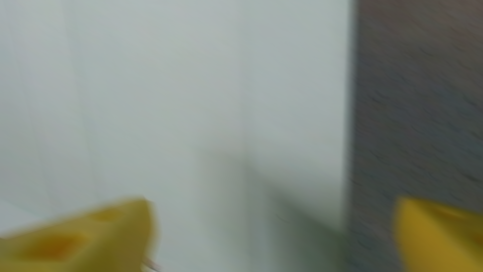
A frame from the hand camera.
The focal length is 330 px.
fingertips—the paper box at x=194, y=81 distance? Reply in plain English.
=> The paper box at x=194, y=81 is located 5.5 cm from the end effector's fingertips.
